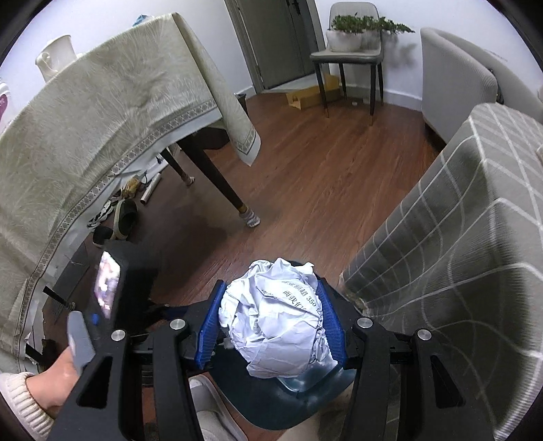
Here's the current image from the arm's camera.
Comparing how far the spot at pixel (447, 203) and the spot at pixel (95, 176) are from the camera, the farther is the spot at pixel (95, 176).
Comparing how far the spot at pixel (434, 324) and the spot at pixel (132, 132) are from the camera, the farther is the spot at pixel (132, 132).
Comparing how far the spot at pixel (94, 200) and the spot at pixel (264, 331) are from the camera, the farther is the spot at pixel (94, 200).
